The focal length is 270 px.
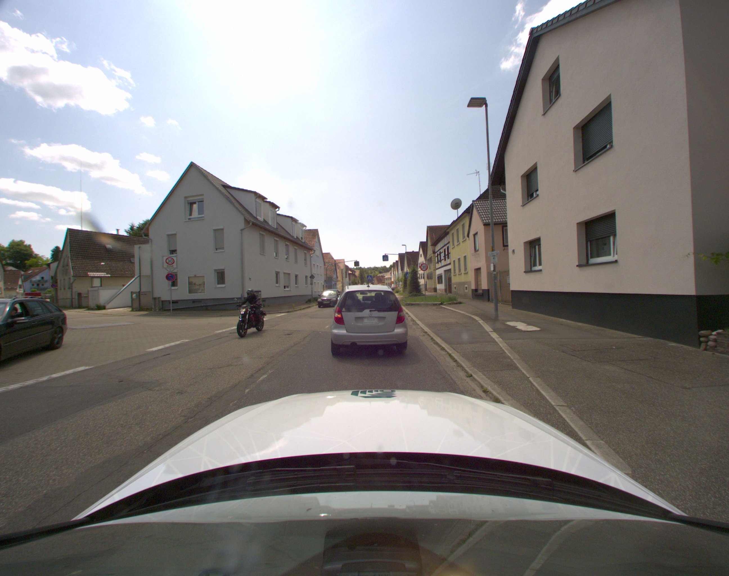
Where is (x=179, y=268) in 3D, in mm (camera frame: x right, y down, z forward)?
(-14903, -1382, 21337)

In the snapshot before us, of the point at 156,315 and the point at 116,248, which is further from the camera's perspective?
the point at 116,248

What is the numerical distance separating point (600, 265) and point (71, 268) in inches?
1824

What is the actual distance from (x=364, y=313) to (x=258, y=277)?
1819 cm

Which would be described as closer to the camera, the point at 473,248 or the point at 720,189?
the point at 720,189

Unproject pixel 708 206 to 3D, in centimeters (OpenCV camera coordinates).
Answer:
(620, -144, 499)

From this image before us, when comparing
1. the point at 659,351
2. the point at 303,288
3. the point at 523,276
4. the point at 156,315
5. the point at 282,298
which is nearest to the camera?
the point at 659,351

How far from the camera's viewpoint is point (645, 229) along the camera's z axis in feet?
19.3

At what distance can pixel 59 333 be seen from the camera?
7465mm

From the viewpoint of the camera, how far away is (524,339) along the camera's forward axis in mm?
6640

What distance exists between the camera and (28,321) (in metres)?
5.92

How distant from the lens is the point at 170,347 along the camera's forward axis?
7.39 meters

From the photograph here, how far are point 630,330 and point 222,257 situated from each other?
22.4 meters

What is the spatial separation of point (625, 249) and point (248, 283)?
2049 cm

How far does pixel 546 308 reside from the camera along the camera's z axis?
32.9ft

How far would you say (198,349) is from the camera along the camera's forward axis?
7.07 meters

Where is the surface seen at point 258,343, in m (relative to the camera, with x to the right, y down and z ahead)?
(-3.08, 1.56, 7.53)

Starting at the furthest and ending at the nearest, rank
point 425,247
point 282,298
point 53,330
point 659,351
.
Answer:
point 425,247, point 282,298, point 53,330, point 659,351

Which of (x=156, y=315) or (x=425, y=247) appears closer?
(x=156, y=315)

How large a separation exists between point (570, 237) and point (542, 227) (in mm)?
1768

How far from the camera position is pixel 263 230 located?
75.3ft

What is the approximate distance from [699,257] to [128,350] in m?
12.6

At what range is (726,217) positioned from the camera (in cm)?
489
